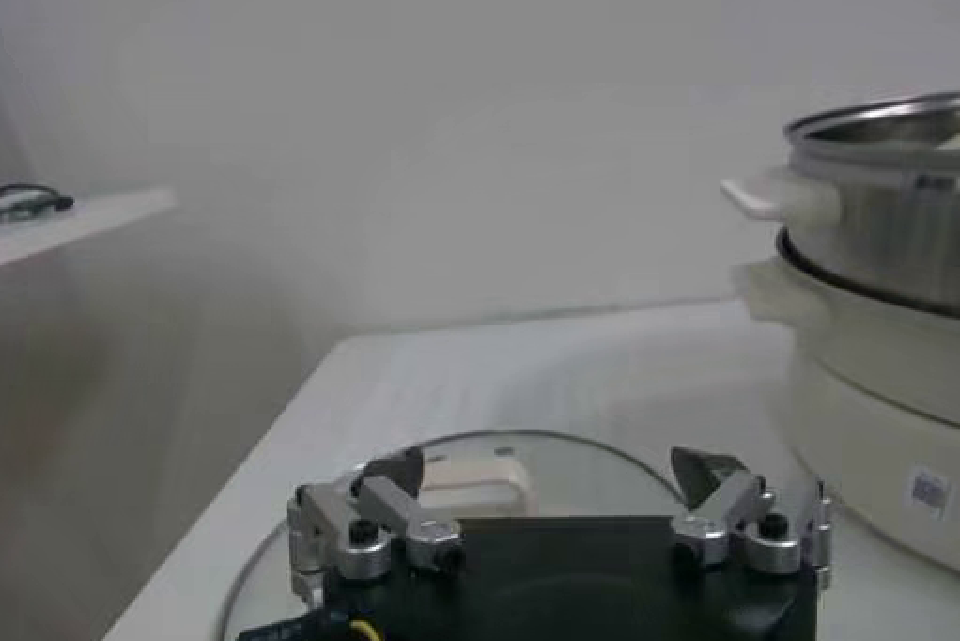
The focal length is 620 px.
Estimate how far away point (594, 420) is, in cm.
50.7
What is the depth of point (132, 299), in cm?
75.5
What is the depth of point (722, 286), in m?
0.71
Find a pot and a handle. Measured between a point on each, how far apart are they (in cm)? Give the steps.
Pot: pixel (938, 194), depth ≈ 26.6 cm
Handle: pixel (780, 196), depth ≈ 33.2 cm
Gap in the image plane ≈ 4.2 cm
Depth gap = 33.2 - 26.6 = 6.6 cm
Total distance = sqrt(gap in the image plane^2 + depth gap^2) = sqrt(4.2^2 + 6.6^2) = 7.8 cm
